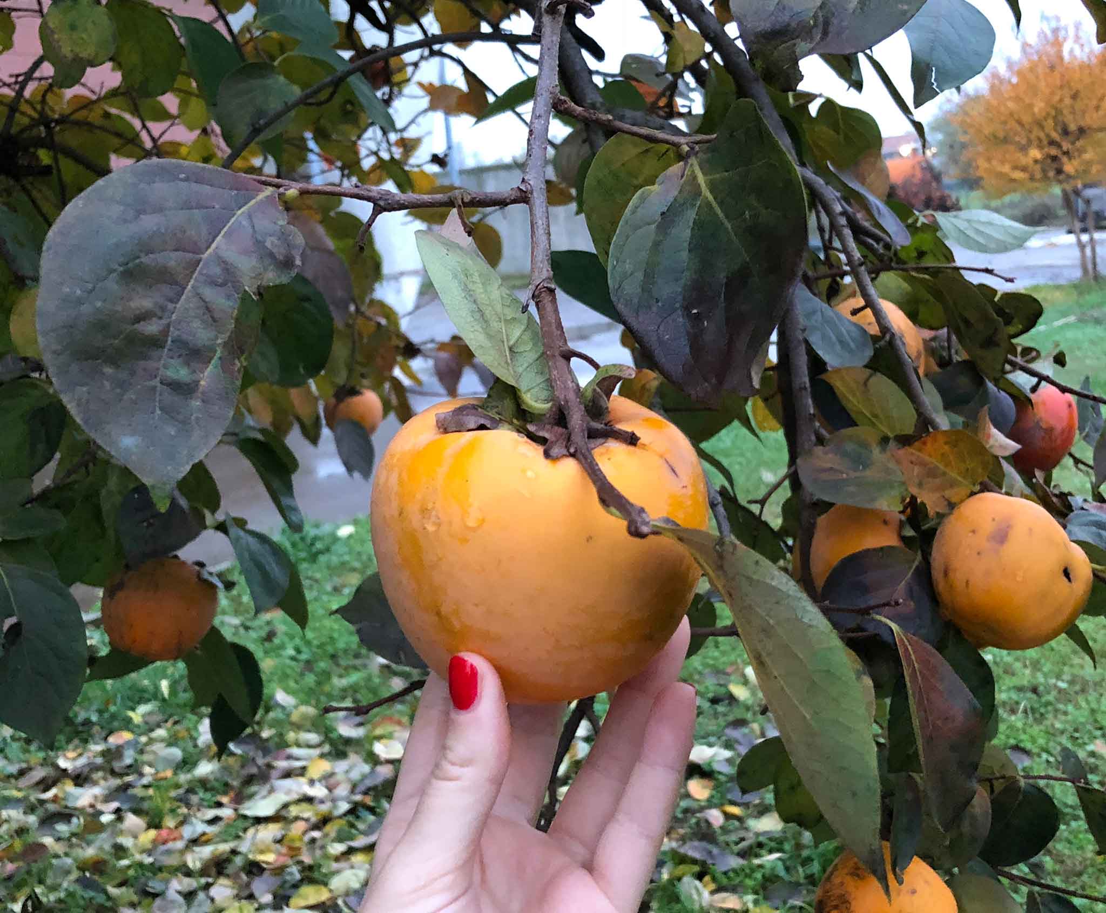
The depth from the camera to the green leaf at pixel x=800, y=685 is 14.1 inches.
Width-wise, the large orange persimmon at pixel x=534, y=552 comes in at 3.5 inches.
